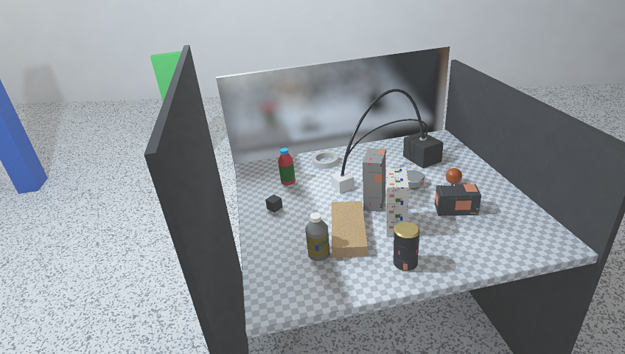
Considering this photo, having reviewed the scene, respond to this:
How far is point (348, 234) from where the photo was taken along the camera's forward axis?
119.5cm

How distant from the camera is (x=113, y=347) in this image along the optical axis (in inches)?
69.75

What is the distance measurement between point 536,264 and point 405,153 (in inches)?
26.45

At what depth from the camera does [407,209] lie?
1.17 metres

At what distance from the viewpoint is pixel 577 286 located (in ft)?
3.90

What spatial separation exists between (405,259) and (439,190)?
31.4 cm

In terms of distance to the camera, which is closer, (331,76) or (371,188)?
(371,188)

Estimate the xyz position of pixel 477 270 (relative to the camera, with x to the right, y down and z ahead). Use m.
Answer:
(0.438, 0.248, 1.081)

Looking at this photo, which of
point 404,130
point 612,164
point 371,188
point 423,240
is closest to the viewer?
point 612,164

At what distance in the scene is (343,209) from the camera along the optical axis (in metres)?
1.30

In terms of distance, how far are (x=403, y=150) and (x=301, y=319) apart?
87.9 cm

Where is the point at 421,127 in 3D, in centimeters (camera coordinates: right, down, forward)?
(41.6, -18.8, 155.4)

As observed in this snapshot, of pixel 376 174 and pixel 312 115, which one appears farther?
pixel 312 115

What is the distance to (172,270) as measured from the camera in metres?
2.17

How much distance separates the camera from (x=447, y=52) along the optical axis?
172.8 centimetres

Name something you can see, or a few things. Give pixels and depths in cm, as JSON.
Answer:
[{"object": "can", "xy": [416, 179], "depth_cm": 142.7}, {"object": "box", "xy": [458, 200], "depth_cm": 125.9}, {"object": "bottle", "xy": [317, 238], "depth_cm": 111.9}, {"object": "ball", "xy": [453, 175], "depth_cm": 141.2}]

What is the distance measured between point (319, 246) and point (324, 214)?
228 mm

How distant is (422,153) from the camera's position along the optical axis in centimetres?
152.6
